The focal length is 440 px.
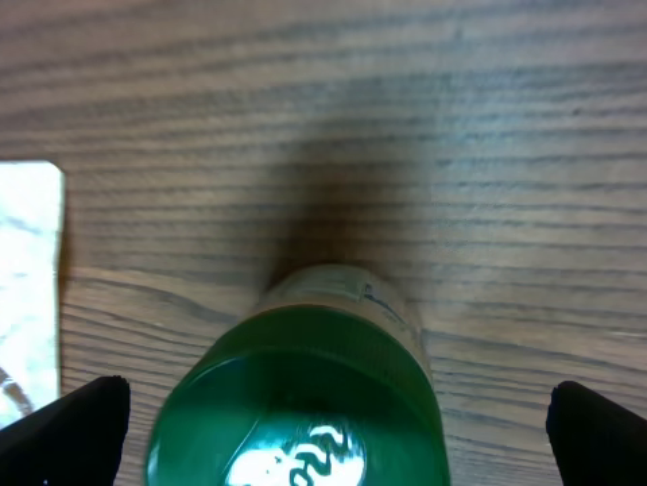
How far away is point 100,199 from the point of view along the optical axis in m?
0.18

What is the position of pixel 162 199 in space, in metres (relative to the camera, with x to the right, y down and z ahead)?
(-0.063, -0.017, 0.174)

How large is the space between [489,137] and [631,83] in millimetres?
50

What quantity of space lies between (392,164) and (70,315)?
0.15 metres

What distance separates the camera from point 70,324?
18.7 centimetres

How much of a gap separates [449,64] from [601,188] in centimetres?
7.0

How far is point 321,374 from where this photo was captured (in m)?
0.09

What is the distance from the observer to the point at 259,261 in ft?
0.56

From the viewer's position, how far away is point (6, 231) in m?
0.17

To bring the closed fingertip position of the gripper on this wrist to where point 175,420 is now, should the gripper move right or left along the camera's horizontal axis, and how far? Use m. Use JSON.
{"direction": "left", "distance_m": 0.033}

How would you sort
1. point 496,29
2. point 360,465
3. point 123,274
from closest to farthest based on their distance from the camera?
point 360,465, point 496,29, point 123,274

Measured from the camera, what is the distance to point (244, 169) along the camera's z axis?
0.550ft

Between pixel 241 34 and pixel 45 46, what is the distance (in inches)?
3.10

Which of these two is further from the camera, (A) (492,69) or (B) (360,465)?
(A) (492,69)

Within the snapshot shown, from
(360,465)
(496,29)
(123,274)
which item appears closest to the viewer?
(360,465)

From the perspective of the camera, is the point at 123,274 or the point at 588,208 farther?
the point at 123,274

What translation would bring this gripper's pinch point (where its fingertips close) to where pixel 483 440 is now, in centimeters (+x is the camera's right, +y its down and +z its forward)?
(6.0, 4.4, 7.5)

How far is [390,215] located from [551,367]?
8.5 cm

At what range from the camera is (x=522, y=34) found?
0.15 m

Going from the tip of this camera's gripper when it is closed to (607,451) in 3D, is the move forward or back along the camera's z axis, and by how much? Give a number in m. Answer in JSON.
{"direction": "back", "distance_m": 0.022}

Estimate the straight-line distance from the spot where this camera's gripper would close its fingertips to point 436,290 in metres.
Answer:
0.08

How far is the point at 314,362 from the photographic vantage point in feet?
0.28

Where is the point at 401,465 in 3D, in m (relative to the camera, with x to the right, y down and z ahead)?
(0.015, 0.043, 0.085)

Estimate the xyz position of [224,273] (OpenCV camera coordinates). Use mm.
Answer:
(-39, 12, 175)

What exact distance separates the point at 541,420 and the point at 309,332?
0.409 ft

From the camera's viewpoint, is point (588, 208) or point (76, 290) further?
point (76, 290)

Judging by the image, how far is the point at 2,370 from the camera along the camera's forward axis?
0.578ft
